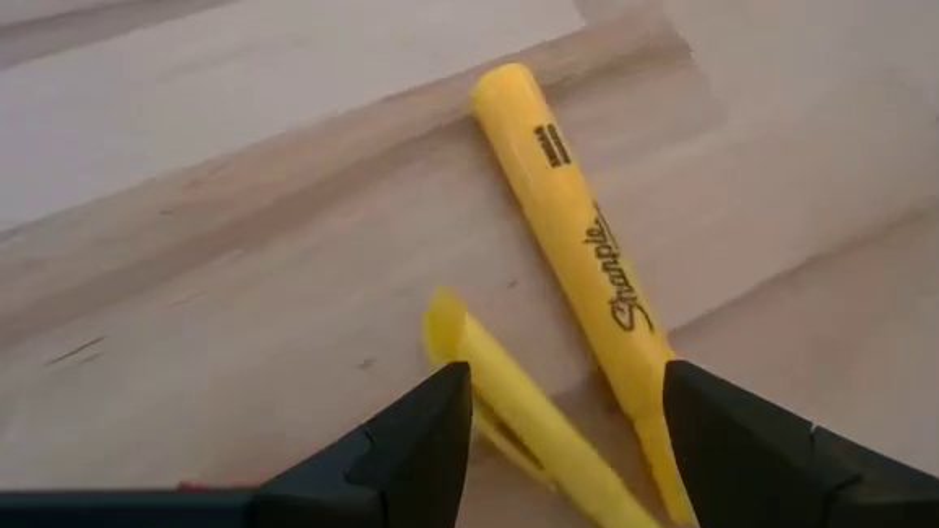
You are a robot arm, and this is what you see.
How far in front of the tool tip does the yellow marker at [510, 108] sit along the tool axis, ignoring sideways offset?
A) 4 cm
B) 10 cm
C) 21 cm
D) 46 cm
Answer: A
Does the direction the gripper faces take it within 3 cm of the yellow marker at [510, 108]?
A) No
B) Yes
Answer: A
